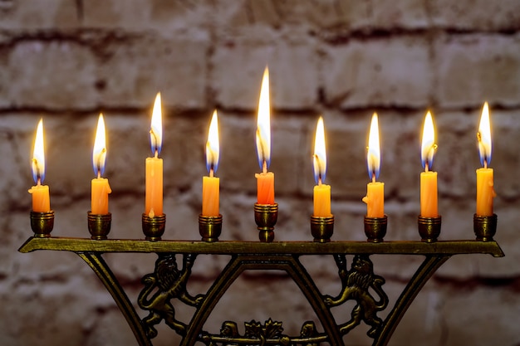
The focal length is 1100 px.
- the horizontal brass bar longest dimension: 10in
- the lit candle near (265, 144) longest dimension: 3in
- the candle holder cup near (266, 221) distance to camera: 23in
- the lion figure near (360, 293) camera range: 24in
